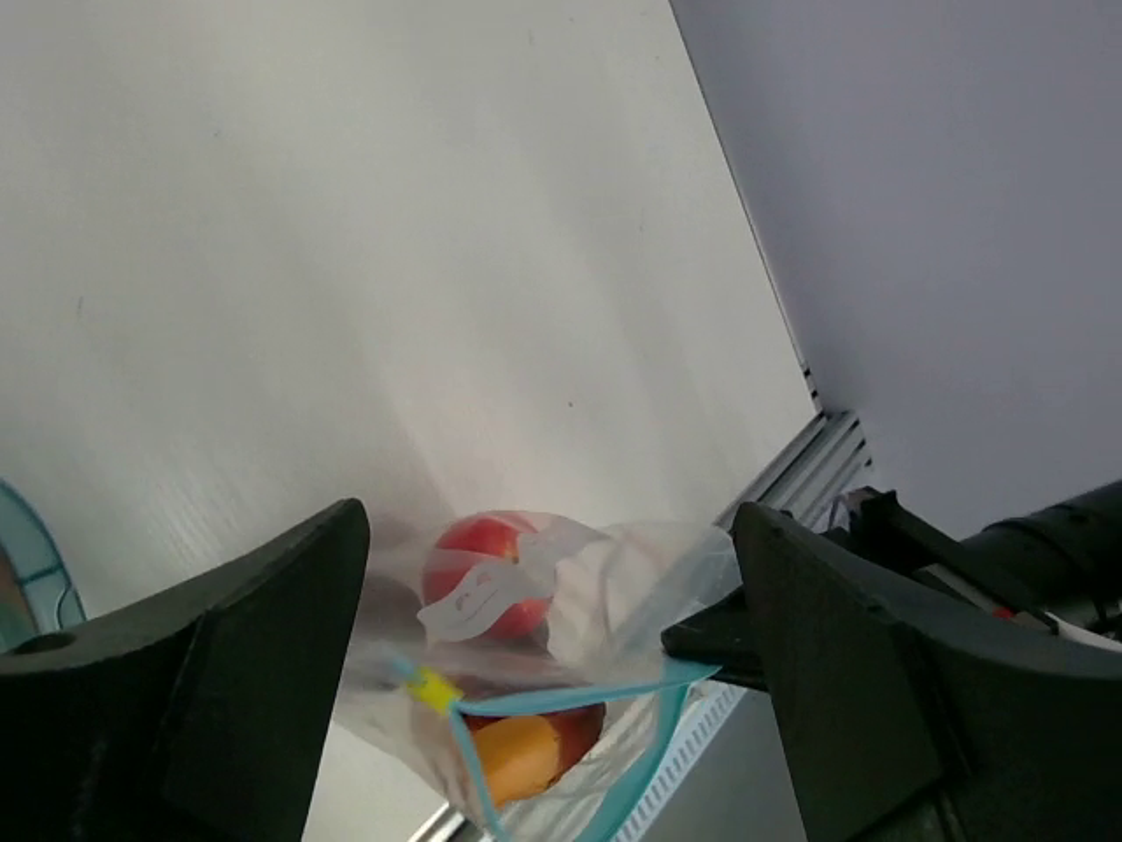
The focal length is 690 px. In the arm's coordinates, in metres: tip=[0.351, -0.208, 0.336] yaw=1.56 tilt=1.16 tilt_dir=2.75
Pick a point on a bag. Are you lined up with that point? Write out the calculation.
Bag: pixel (649, 579)
Going straight down, the gripper lands at: (199, 521)
Offset right in the image ≈ 0.138 m
Offset up in the image ≈ -0.024 m
Image right, in the arm's axes = (cos(yaw), sin(yaw)) = (cos(1.56), sin(1.56)) = (0.011, 1.000)
Image up, in the arm's axes = (-sin(yaw), cos(yaw)) = (-1.000, 0.011)
Move = offset right * image right + offset up * image up = 0.138 * (0.011, 1.000) + (-0.024) * (-1.000, 0.011) = (0.026, 0.138) m
Goal = tip + move = (0.351, -0.208) + (0.026, 0.138) = (0.377, -0.070) m
Length of the move = sqrt(0.026^2 + 0.138^2) = 0.140 m
Lined up (within 0.02 m)? 0.140 >= 0.02, so no
